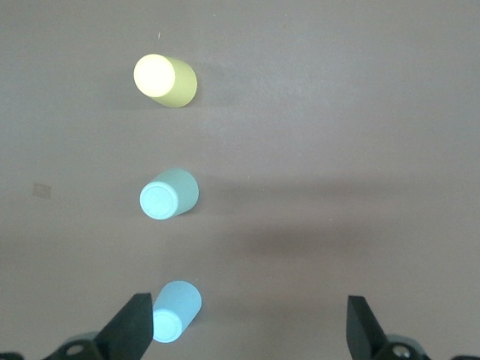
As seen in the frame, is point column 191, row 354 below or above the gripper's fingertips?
below
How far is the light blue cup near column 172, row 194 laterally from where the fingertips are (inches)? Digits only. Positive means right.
-5.2
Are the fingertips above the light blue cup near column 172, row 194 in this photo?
no
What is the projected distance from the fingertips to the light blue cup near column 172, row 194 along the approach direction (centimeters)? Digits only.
30.8
